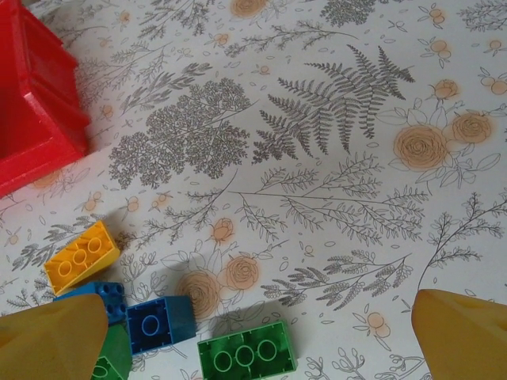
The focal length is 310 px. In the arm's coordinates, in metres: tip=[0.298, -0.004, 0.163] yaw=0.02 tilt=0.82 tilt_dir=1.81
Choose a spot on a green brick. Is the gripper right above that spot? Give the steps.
Green brick: at (246, 357)
Going straight down, the gripper lands at: (305, 305)
Offset right in the picture: about -0.042 m
Offset up in the picture: about -0.033 m
Picture right, in the arm's axes = (cos(yaw), sin(yaw)) = (cos(0.02), sin(0.02)) = (1.000, 0.020)
Picture up, in the arm's axes = (-sin(yaw), cos(yaw)) = (-0.020, 1.000)
Move = offset right * picture right + offset up * picture up = -0.042 * (1.000, 0.020) + (-0.033) * (-0.020, 1.000) = (-0.041, -0.034) m
Target = tip + move = (0.298, -0.004) + (-0.041, -0.034) = (0.257, -0.038) m
Length of the move = sqrt((-0.041)^2 + (-0.034)^2) = 0.053 m
Lined up (within 0.02 m)? 0.053 >= 0.02, so no
